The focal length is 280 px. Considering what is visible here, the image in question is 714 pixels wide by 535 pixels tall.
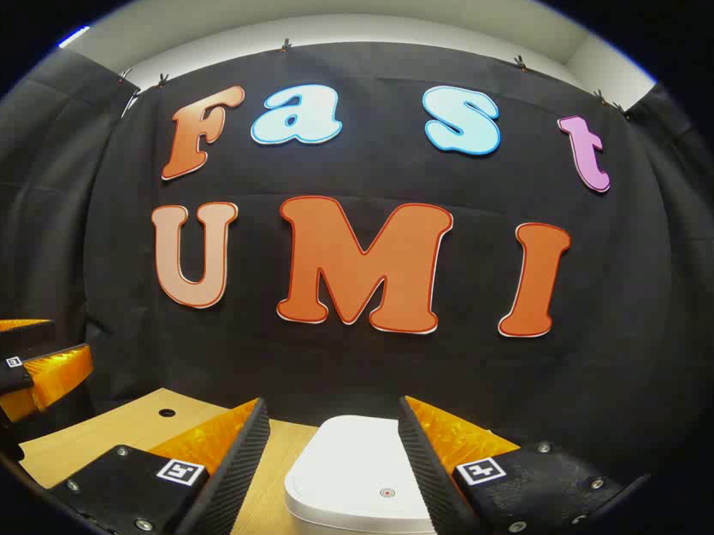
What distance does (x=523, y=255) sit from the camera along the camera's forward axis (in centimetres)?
49.8

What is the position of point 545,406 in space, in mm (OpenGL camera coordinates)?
(531, -406, -512)

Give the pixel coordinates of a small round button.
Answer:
(387,492)

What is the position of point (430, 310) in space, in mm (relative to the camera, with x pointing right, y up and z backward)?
(151, -97, -535)

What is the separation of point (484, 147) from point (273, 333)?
0.675 m

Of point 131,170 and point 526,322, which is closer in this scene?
point 526,322

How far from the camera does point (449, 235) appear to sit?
0.519 metres

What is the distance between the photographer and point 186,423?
21.08 inches

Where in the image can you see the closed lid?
(359, 474)

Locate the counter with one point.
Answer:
(124,440)

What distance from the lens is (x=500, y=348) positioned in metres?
0.525

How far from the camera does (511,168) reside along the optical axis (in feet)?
1.592

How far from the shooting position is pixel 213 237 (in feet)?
1.932

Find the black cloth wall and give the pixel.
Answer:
(637, 355)

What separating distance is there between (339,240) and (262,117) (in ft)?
1.351

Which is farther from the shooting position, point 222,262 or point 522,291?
point 222,262

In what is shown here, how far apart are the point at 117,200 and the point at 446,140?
34.98 inches

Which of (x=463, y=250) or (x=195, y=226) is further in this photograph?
(x=195, y=226)

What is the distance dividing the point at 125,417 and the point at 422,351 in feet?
2.821

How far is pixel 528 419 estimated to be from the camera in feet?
1.728

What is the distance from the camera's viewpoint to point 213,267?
1.963ft
